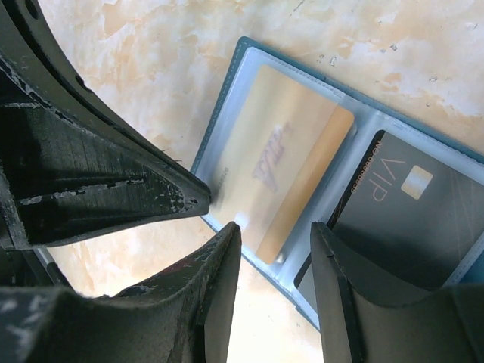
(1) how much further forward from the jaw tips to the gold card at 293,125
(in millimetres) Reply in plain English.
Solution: For the fingertips to be even with the gold card at 293,125, the arm must advance 39mm.
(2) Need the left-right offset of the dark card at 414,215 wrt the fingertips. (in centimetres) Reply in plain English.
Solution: Centering the tool tip on the dark card at 414,215 calls for a sideways translation of 5.3cm to the right.
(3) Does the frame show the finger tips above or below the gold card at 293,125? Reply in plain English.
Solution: In the frame, the finger tips are below the gold card at 293,125.
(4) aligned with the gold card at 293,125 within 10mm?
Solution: no
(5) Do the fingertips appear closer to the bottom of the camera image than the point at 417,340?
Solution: No.
